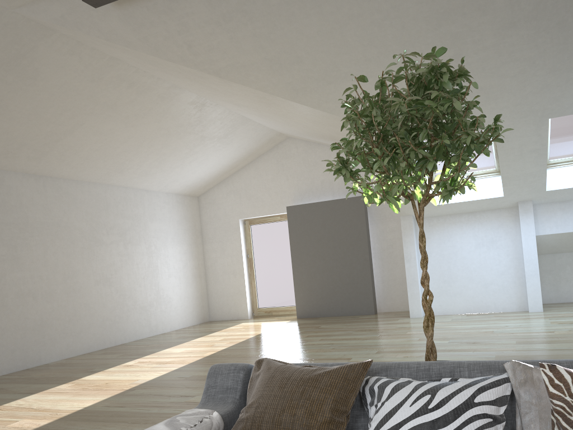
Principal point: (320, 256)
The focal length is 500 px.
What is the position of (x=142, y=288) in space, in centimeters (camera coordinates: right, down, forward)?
(-328, 59, 916)

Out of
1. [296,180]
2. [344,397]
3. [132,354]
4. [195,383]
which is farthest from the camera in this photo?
[296,180]

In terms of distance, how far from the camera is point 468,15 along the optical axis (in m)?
4.41

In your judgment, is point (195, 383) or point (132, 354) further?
point (132, 354)

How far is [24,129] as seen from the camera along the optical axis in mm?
6243

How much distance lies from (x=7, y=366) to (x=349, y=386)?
6.54 m

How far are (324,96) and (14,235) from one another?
476 centimetres

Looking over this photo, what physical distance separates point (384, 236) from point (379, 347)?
388cm

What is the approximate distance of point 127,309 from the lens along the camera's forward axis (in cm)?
876

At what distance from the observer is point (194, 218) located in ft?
35.5

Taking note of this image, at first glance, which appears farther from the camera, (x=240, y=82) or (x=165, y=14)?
(x=240, y=82)

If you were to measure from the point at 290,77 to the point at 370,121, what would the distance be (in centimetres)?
343

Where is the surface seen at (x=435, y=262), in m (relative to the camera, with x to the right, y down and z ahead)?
(1.93, 0.10, 8.33)

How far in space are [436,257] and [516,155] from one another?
2.38m

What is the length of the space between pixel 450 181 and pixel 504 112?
4038mm

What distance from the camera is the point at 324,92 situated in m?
5.47

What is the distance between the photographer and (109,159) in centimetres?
784

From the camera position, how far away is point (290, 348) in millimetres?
6502

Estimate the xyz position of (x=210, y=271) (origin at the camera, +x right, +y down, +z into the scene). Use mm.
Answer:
(-2436, 332, 10978)

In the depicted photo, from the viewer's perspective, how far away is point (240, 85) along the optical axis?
5497mm

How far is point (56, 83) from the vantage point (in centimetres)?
575

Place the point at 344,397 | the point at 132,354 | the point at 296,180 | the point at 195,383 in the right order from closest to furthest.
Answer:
the point at 344,397 < the point at 195,383 < the point at 132,354 < the point at 296,180

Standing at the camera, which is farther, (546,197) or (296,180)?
(296,180)
